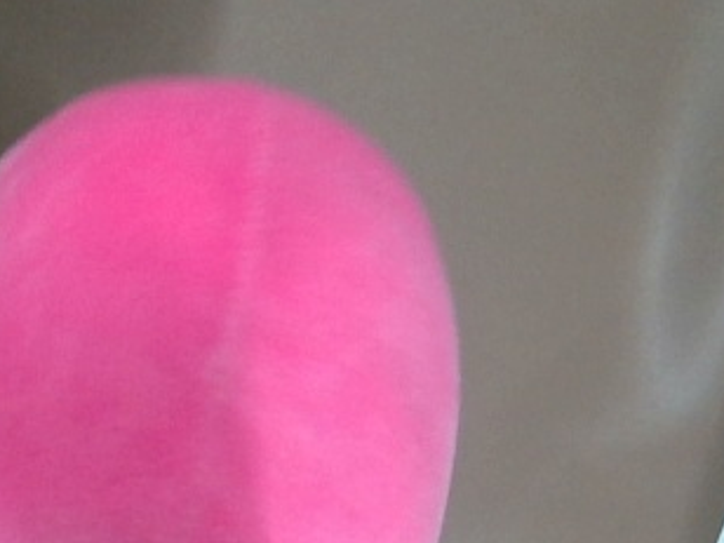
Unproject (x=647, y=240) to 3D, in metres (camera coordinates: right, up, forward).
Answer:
(0.171, 0.017, 0.570)

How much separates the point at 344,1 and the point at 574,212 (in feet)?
0.600

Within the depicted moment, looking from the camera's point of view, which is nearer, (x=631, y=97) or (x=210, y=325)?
(x=210, y=325)

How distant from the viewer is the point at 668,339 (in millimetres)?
598

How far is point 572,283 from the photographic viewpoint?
0.566 meters

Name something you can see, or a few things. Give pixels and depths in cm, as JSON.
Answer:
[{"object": "toy", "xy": [142, 400], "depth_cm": 17.9}]

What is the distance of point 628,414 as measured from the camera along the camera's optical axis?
0.609 meters

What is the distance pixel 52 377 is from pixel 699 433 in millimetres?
544

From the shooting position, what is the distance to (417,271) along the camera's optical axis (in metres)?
0.215

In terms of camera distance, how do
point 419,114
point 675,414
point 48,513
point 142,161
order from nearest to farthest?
point 48,513, point 142,161, point 419,114, point 675,414

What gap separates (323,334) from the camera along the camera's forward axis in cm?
19.1

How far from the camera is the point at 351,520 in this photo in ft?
0.576

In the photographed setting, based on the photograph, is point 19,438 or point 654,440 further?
point 654,440

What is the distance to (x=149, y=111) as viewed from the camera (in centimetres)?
22.1

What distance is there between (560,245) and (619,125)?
0.242 feet

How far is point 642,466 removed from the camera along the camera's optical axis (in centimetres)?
62.7

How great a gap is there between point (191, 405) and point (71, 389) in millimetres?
26

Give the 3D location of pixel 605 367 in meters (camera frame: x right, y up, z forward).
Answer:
(0.155, -0.063, 0.592)
